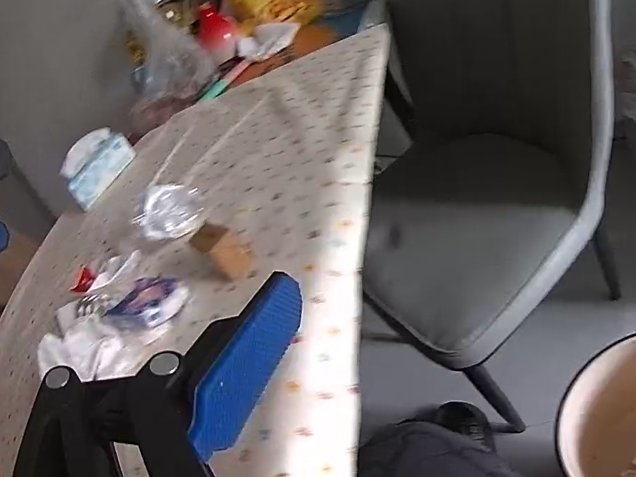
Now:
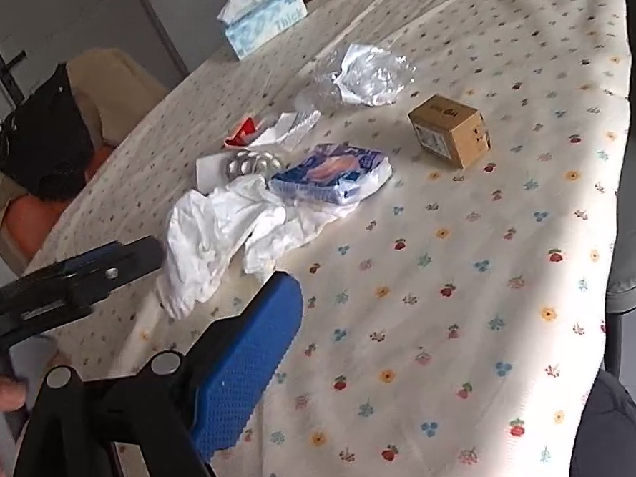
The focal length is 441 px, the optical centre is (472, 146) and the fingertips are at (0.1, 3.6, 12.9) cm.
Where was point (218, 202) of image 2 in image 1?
[72, 341]
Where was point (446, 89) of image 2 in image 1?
[223, 212]
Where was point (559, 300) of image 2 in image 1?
[302, 376]
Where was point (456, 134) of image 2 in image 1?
[216, 254]
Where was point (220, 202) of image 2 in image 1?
[74, 341]
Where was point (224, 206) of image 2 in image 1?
[78, 344]
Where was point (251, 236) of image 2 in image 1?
[100, 364]
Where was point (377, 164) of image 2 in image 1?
[174, 288]
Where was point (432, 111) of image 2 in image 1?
[201, 238]
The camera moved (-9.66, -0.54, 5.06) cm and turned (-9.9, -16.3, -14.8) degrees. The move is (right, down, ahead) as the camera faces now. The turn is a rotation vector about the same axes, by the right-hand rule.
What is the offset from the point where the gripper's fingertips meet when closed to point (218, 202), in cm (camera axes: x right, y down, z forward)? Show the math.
Match in image 1: (72, 341)
Lens distortion: too large to triangulate
Depth ≈ 25.2 cm
Right of the camera ≈ -16.6 cm
Down from the camera ≈ 3.6 cm
Offset = (right, down, depth) − fingertips = (-16.6, 3.6, 25.2) − (0.1, 3.6, 12.9) = (-16.7, 0.0, 12.3) cm
Would the fingertips close on that exact spot? no
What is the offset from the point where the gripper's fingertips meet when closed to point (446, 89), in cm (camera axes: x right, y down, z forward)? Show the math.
Match in image 1: (223, 212)
Lens distortion: too large to triangulate
Depth ≈ 36.2 cm
Right of the camera = (x − centre x) × depth ÷ focal length = (446 − 472) × 36.2 ÷ 441 = -2.1 cm
Down from the camera = (y − centre y) × depth ÷ focal length = (89 − 146) × 36.2 ÷ 441 = -4.7 cm
Offset = (right, down, depth) − fingertips = (-2.1, -4.7, 36.2) − (0.1, 3.6, 12.9) = (-2.2, -8.3, 23.3) cm
Would the fingertips close on that exact spot? no
